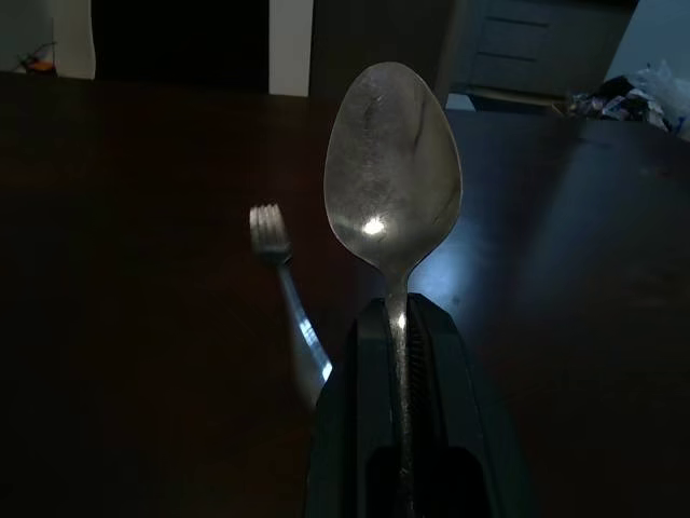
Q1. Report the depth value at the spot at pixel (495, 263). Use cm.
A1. ~27.5 centimetres

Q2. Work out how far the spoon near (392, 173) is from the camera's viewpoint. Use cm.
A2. ~13.3 centimetres

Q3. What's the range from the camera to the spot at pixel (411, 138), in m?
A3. ~0.134 metres

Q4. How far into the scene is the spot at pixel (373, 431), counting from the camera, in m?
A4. ~0.068 metres

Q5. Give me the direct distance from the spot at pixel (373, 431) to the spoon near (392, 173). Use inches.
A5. ~3.3 inches

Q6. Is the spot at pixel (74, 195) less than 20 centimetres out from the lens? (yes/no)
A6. no

